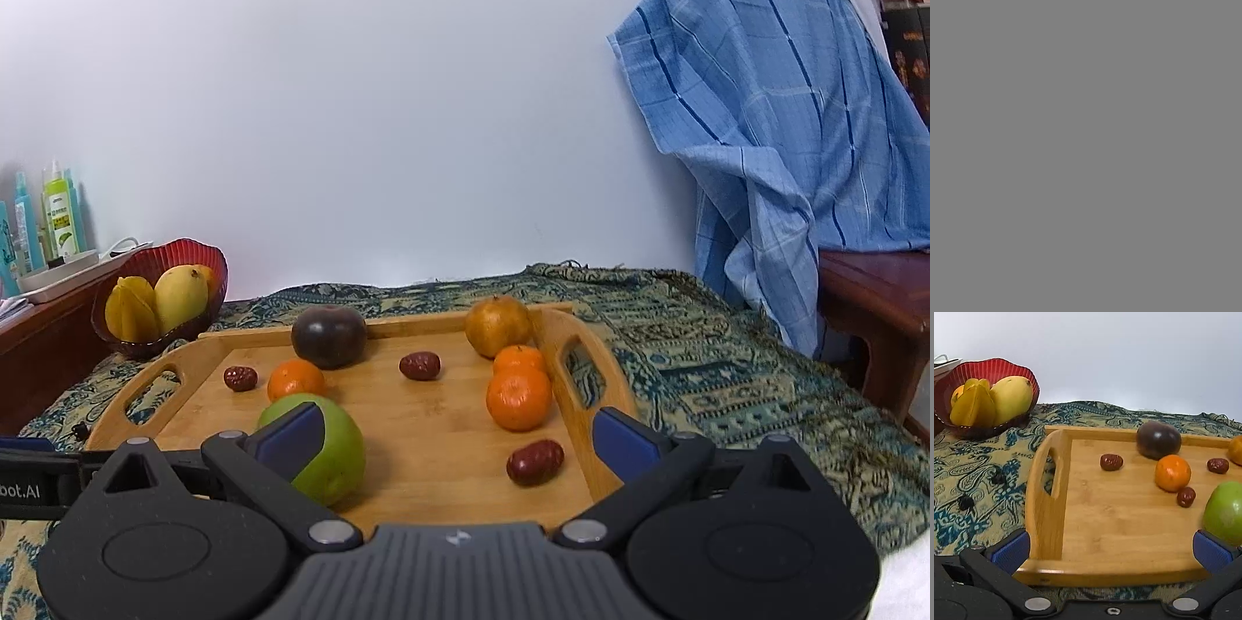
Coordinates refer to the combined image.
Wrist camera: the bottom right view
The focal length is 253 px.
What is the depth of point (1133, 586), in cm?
18.9
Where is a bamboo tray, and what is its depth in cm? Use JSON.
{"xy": [1108, 527], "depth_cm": 23.2}
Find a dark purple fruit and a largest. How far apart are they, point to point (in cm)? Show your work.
Dark purple fruit: at (1158, 439), depth: about 33.2 cm
Largest: at (1172, 472), depth: about 27.2 cm
Offset across the image: about 4.4 cm
Depth offset = 33.2 - 27.2 = 6.0 cm
Distance = sqrt(offset across the image^2 + depth offset^2) = sqrt(4.4^2 + 6.0^2) = 7.4 cm
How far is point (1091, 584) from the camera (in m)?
0.176
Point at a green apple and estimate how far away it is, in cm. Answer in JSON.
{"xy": [1233, 512], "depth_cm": 19.7}
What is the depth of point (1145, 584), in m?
0.185
